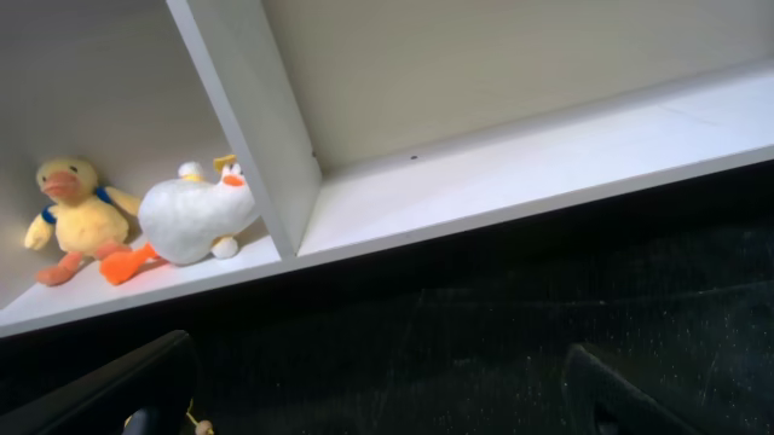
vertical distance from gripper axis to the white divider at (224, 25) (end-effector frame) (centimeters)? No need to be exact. up 6cm
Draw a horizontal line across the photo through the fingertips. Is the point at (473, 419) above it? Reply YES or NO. NO
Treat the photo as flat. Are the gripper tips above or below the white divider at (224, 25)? below
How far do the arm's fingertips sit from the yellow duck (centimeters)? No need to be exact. approximately 44cm
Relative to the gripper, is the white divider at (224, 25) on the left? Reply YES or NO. YES
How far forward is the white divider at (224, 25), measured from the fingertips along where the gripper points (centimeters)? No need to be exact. approximately 25cm
